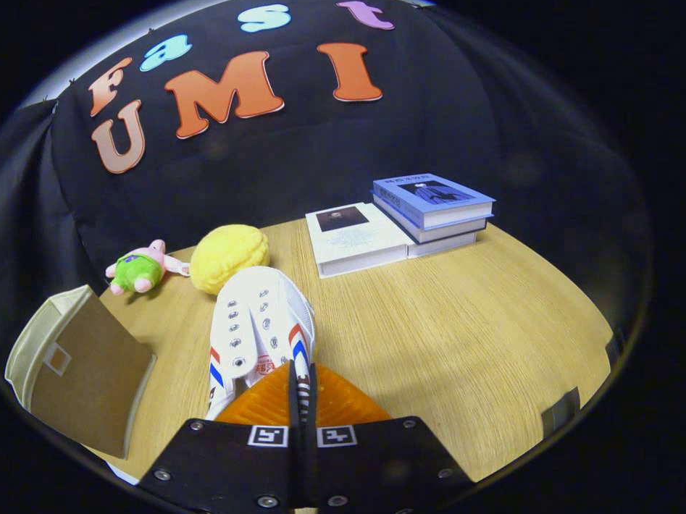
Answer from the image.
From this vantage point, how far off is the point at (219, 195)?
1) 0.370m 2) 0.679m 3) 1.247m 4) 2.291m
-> 2
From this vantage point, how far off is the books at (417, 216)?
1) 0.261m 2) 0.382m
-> 2
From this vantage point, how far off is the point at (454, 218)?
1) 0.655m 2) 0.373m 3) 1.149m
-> 2
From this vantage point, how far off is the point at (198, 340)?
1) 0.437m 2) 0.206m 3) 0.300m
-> 3
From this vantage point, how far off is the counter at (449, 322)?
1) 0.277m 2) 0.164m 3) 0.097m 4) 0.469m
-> 1
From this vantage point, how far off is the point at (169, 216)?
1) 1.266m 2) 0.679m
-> 2
